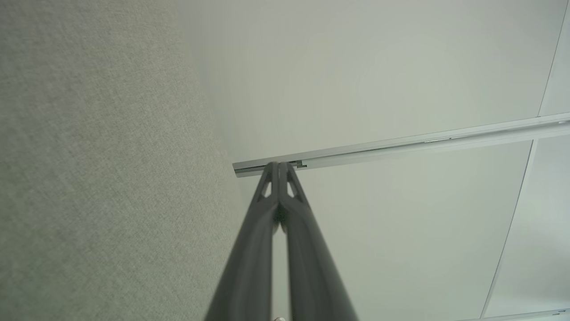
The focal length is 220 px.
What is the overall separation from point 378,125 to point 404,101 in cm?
9.9

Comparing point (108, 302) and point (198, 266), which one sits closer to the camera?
point (108, 302)

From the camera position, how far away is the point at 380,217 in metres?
0.816

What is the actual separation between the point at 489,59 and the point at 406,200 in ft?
1.618

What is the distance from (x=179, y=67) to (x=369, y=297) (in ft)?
3.884

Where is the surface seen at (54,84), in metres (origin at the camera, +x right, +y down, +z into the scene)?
(-0.152, -0.047, 0.136)

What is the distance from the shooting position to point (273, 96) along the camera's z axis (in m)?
0.665

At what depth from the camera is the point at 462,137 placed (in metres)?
0.677

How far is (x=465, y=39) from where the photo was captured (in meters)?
0.568

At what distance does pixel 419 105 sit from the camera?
0.644 meters

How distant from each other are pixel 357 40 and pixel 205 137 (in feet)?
1.649

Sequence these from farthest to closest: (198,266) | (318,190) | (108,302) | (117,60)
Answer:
(318,190)
(198,266)
(117,60)
(108,302)

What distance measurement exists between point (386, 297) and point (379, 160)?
0.711m

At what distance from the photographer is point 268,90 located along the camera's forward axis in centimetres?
65.8

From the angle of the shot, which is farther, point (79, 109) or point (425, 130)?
point (425, 130)

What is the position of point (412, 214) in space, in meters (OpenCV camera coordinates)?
(0.478, 0.222, 0.799)

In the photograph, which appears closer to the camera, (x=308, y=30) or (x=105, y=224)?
(x=105, y=224)

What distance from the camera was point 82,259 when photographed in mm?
139

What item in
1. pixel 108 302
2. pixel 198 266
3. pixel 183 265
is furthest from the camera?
pixel 198 266

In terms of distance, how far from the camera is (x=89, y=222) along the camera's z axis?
14.7 cm

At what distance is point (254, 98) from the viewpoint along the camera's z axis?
26.39 inches

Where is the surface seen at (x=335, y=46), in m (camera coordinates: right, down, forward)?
(0.145, -0.300, 0.599)

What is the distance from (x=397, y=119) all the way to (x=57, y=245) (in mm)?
748
